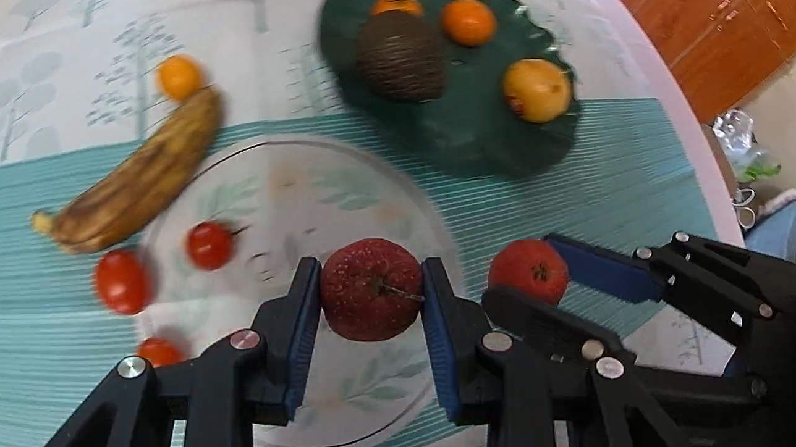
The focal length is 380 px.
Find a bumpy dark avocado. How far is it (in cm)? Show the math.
Location: (398, 49)
Opposite edges: (356, 56), (442, 56)
Span in pixels = 442 - 356 = 86 px
Physical span ~ 5.9 cm
Distance = focal length * physical span / span in pixels = 380 * 5.9 / 86 = 26.1 cm
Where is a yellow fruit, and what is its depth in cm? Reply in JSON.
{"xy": [536, 88], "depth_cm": 26.7}
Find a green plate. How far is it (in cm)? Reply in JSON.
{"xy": [467, 133], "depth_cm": 28.0}
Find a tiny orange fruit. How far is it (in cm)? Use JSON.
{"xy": [467, 21], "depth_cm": 29.8}
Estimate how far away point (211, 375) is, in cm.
6.6
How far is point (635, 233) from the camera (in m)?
0.290
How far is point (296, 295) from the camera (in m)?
0.098
